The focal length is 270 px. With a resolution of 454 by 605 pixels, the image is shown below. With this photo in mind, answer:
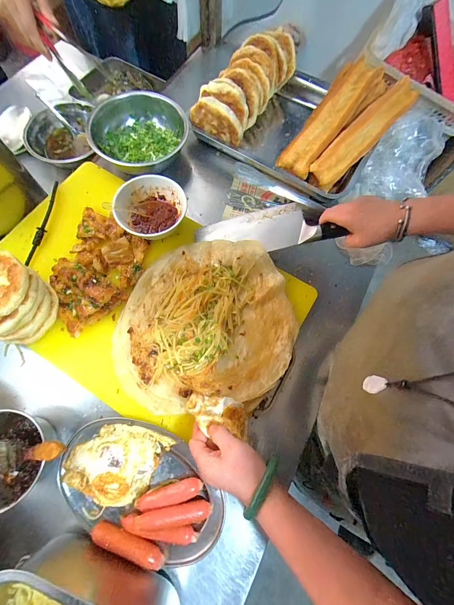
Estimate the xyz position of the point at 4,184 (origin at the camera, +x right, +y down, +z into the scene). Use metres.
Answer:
(-0.419, -0.223, 0.516)

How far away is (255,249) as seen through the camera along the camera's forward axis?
0.48 metres

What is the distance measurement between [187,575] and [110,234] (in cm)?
54.2

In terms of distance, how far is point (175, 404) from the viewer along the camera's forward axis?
0.42 meters

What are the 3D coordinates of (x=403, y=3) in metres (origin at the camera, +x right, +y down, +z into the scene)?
(0.630, -1.069, 0.978)

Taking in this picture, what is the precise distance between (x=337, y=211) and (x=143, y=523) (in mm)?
528

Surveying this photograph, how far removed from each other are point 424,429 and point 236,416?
27.4cm

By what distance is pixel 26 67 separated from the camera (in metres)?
0.78

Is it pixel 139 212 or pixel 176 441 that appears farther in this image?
pixel 139 212

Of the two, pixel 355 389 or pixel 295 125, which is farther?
pixel 295 125

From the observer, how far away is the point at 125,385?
17.13 inches

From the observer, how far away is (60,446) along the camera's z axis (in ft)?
1.10

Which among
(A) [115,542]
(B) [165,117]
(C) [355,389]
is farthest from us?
(B) [165,117]

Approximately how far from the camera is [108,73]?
76.8 cm

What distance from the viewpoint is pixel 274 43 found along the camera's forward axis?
58.5cm

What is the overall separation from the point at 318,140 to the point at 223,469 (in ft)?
1.96

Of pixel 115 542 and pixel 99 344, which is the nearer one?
pixel 115 542

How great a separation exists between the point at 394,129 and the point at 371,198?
307 mm

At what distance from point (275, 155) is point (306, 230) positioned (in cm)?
27.5

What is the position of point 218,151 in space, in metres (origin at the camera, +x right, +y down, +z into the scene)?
(-0.019, -0.342, 0.621)

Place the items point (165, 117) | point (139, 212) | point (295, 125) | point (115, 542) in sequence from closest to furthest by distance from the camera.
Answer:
1. point (115, 542)
2. point (139, 212)
3. point (165, 117)
4. point (295, 125)

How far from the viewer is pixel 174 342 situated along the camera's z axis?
17.67 inches

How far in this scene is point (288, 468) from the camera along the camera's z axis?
0.55 m
